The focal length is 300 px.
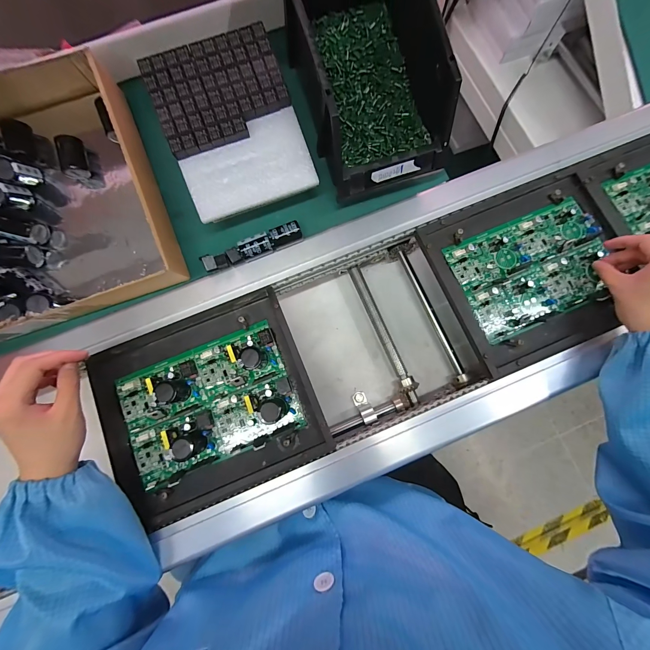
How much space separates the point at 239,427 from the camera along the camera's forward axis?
15.16 inches

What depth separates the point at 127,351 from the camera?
15.37 inches

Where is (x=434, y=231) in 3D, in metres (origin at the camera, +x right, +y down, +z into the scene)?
(0.159, -0.136, 0.430)

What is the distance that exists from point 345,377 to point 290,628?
308 millimetres

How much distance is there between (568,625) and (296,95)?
61.9 centimetres

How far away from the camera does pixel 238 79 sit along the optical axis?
1.156ft

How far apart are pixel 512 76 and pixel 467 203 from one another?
15.58 inches

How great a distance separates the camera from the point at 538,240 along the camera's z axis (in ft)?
1.414

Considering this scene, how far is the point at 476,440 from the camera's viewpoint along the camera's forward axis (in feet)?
3.597

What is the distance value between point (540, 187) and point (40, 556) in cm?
73.4

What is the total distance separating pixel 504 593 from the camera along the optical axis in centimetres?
23.3

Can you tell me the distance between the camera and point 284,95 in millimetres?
357

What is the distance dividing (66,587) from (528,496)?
4.268ft

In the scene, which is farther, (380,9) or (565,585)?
(380,9)

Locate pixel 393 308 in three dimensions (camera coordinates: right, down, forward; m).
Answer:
(0.121, -0.029, 0.521)

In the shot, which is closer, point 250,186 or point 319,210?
point 250,186

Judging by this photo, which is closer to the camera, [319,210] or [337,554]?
[337,554]

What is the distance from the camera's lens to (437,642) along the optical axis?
8.21 inches

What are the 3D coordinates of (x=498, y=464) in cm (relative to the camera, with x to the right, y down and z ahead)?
(64.1, 51.6, 109.0)

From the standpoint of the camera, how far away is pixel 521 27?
1.846 ft

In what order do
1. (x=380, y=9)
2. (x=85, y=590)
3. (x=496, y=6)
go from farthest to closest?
(x=496, y=6)
(x=380, y=9)
(x=85, y=590)

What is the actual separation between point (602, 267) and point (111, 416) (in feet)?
2.231

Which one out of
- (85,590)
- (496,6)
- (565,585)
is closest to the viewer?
(565,585)
